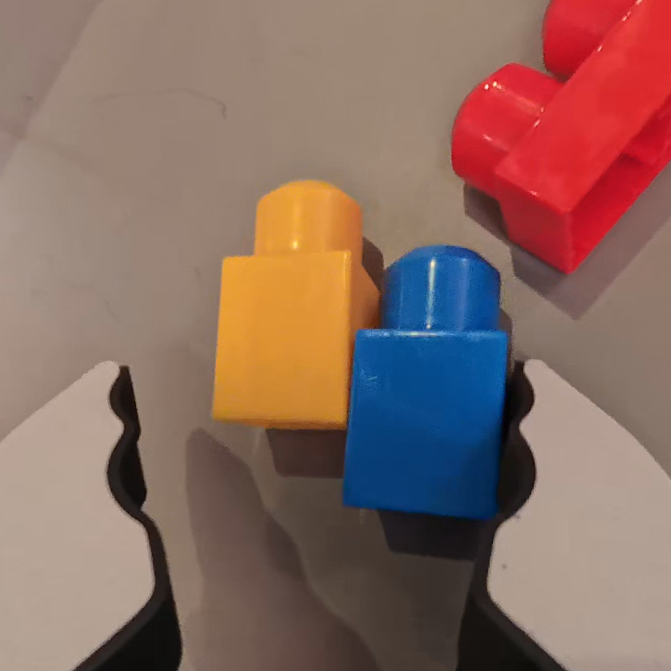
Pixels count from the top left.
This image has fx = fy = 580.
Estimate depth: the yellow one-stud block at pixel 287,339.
I'd say 12.9 cm.
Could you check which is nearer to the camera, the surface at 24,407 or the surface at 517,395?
The surface at 517,395 is nearer the lens.
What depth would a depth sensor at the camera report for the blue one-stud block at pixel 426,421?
The camera is 11.7 cm from the blue one-stud block at pixel 426,421.
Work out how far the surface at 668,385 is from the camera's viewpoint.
It's roughly 13.4 cm from the lens.
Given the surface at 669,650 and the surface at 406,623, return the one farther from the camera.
It's the surface at 406,623.
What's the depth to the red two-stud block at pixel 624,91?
Close to 11.9 cm.
